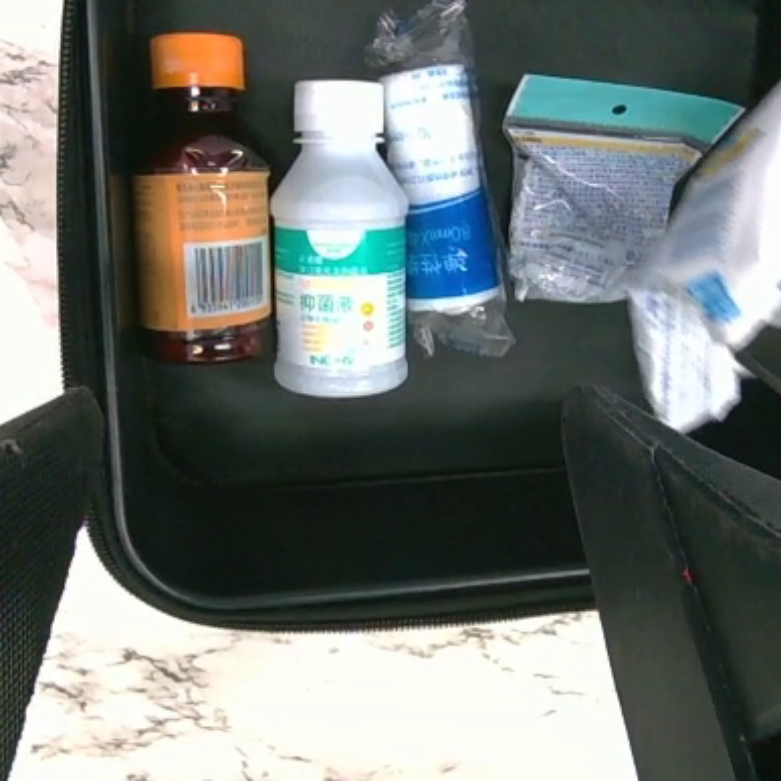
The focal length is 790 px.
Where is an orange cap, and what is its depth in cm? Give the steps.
Pixel: (186, 59)
Endpoints: (152, 60), (243, 60)
Apparent size = 243 - 152 = 91 px
True size ≈ 2.7 cm
Depth = focal length × true size / apparent size = 790 × 2.7 / 91 = 23.4 cm
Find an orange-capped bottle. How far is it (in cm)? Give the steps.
Pixel: (198, 180)
Endpoints: (202, 33), (202, 362)
Apparent size = 362 - 33 = 329 px
True size ≈ 10.0 cm
Depth = focal length × true size / apparent size = 790 × 10.0 / 329 = 24.0 cm
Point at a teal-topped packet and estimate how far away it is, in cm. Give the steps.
Pixel: (602, 150)
Endpoints: (603, 302), (626, 85)
Apparent size = √((626 - 603)² + (302 - 85)²) = 218 px
True size ≈ 7.5 cm
Depth = focal length × true size / apparent size = 790 × 7.5 / 218 = 27.2 cm
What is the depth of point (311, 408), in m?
0.303
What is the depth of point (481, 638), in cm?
34.8
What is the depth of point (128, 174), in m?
0.230
